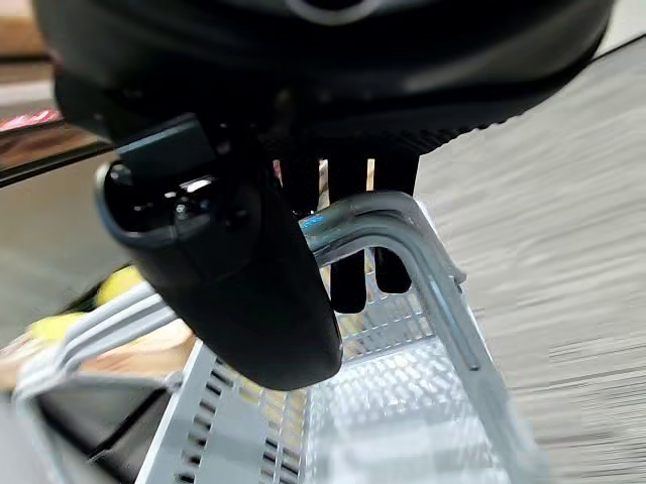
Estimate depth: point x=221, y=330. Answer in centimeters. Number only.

7

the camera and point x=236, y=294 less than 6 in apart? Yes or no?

Yes.

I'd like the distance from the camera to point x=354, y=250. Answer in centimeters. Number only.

10

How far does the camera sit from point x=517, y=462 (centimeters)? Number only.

13

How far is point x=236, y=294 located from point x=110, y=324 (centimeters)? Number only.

14

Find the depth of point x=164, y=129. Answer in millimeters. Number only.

50

